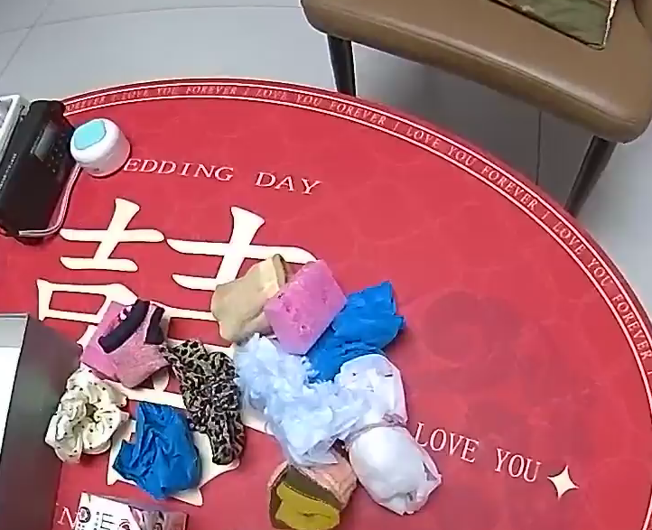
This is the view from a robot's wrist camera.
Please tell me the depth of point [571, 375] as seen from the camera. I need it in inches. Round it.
18 in
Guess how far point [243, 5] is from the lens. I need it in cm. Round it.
134 cm
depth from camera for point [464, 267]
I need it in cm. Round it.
50 cm
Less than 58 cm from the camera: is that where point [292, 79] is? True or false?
false
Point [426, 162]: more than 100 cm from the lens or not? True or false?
false
